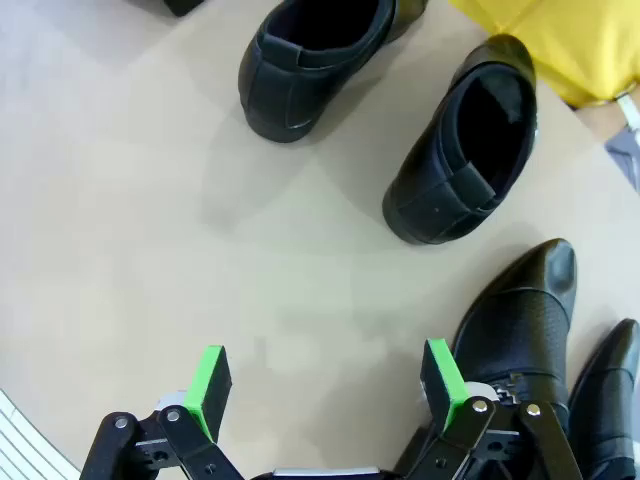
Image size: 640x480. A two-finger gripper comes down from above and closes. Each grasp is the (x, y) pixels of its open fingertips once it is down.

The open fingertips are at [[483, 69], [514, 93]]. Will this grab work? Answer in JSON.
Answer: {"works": false, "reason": "too_narrow"}

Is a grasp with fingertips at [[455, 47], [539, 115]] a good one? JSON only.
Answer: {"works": true}

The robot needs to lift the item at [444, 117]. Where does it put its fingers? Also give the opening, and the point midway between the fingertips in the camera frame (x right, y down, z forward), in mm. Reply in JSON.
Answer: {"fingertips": [[446, 77], [537, 151]], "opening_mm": 88, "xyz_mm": [126, -96, 230]}

